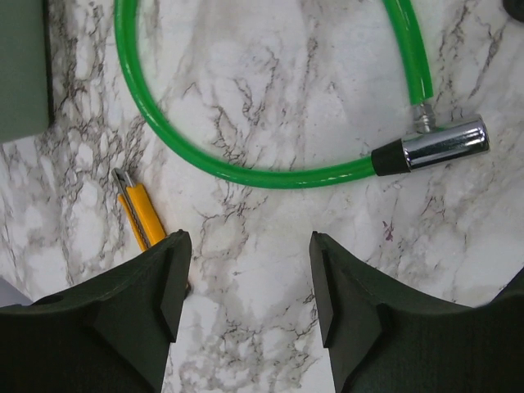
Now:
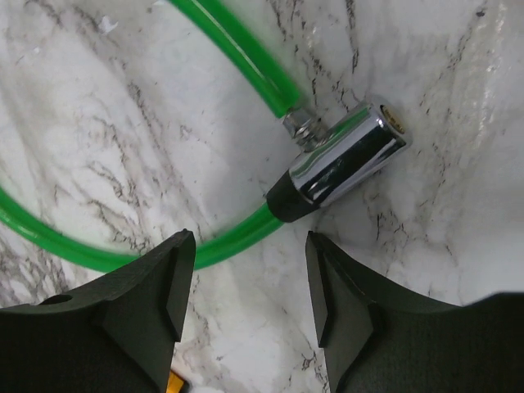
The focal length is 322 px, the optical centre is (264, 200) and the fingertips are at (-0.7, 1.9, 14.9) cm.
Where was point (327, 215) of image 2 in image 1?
[397, 184]
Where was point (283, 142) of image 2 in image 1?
[399, 122]
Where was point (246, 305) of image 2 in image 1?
[291, 234]
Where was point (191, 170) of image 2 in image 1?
[318, 115]
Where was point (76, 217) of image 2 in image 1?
[193, 113]
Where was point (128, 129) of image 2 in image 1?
[288, 68]
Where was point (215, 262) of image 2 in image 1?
[289, 189]
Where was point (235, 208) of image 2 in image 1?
[333, 155]
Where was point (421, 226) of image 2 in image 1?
[456, 215]
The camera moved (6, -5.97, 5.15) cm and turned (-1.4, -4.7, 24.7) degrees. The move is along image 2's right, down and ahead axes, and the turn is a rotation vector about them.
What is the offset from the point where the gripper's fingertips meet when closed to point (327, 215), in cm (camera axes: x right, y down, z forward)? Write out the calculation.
In image 1: (397, 184)
Lens distortion: small
Without the rotation = (397, 184) rotated by (1.4, 4.7, -24.7) degrees = (407, 114)
Shift in y = 114 - 215 = -101 px
Pixels from centre = 114 - 200 = -86 px
Depth = (focal length * move down - pixels from centre * move ahead) / shift = (322 * (-5.97) - (-86) * 5.15) / (-101) = (-1922.34 - (-442.9)) / (-101) = -1479.44 / (-101) = 14.6 cm
Right of the camera = (x - centre x) * depth / focal length = (327 - 264) * 14.6 / 322 = 2.9 cm
Down from the camera = (y - centre y) * depth / focal length = (215 - 200) * 14.6 / 322 = 0.7 cm
From the fingertips = (right, down, depth) - fingertips = (2.9, 0.7, 14.6) - (-0.7, 1.9, 14.9) = (3.6, -1.2, -0.3) cm
Between the fingers? maybe
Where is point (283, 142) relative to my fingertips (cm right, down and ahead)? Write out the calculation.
In image 1: (399, 122)
Lens distortion: small
Without the rotation = (399, 122) rotated by (1.4, 4.7, -24.7) degrees = (382, 54)
Shift in x = 382 - 283 = 99 px
Pixels from centre = 382 - 264 = 118 px
Depth = (focal length * move right - pixels from centre * move ahead) / shift = (322 * 6 - 118 * 5.15) / 99 = (1932 - 607.7) / 99 = 1324.3 / 99 = 13.4 cm
Right of the camera = (x - centre x) * depth / focal length = (283 - 264) * 13.4 / 322 = 0.8 cm
Down from the camera = (y - centre y) * depth / focal length = (142 - 200) * 13.4 / 322 = -2.4 cm
From the fingertips = (right, down, depth) - fingertips = (0.8, -2.4, 13.4) - (-0.7, 1.9, 14.9) = (1.5, -4.3, -1.5) cm
Between the fingers? no
